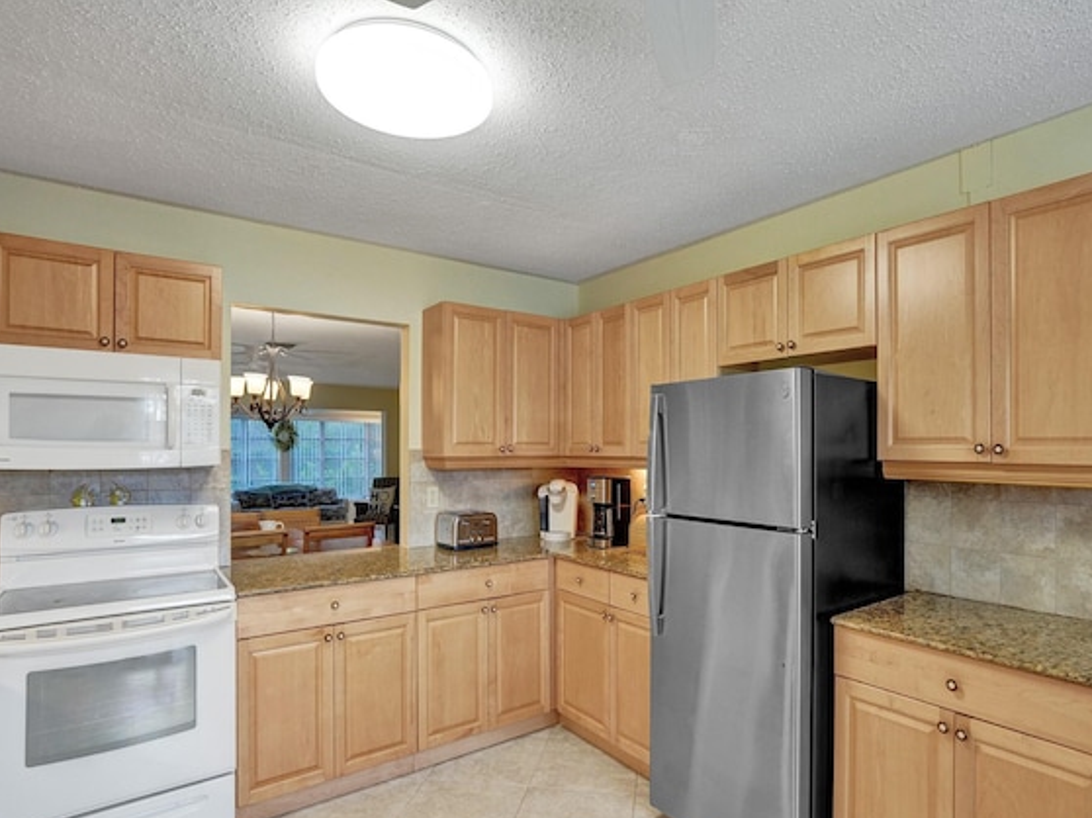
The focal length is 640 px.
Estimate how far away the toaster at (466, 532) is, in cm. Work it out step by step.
Endpoints: (434, 530), (498, 530)
Actual span ≈ 33.2 cm
Span in the image = 498 - 434 = 64 px
Distance = focal length × actual span / span in the image = 640 × 33.2 / 64 = 332.0 cm
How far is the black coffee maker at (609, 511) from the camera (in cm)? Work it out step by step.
Endpoints: (609, 476), (609, 547)
Actual span ≈ 37.9 cm
Span in the image = 547 - 476 = 71 px
Distance = focal length × actual span / span in the image = 640 × 37.9 / 71 = 341.6 cm
